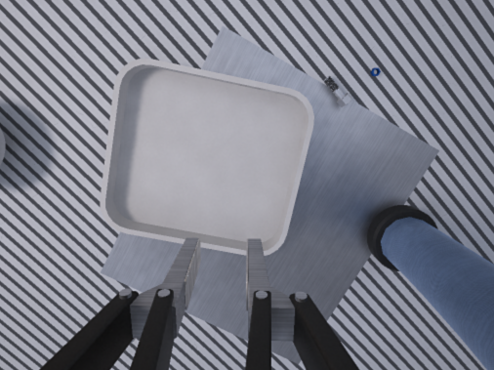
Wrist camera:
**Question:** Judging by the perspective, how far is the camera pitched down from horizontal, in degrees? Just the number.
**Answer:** 76

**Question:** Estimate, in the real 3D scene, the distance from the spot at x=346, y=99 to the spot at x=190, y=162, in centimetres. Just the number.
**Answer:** 21.1

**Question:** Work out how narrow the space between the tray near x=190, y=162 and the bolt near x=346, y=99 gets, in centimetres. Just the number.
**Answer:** 3.3

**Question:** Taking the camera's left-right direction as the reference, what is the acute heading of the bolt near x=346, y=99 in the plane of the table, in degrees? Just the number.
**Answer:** 48

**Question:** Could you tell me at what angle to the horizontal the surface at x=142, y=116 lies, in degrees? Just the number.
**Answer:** 0

